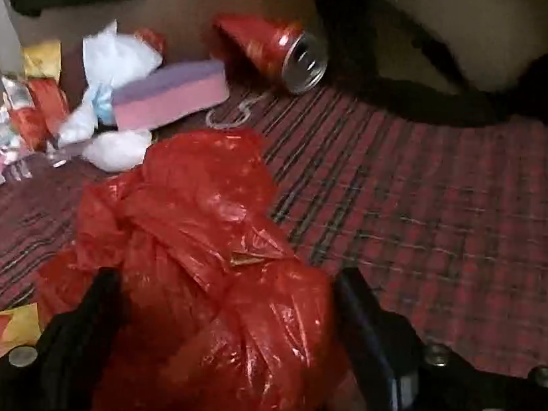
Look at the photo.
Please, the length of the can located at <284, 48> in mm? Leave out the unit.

91

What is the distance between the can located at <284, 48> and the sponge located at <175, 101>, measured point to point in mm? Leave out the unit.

93

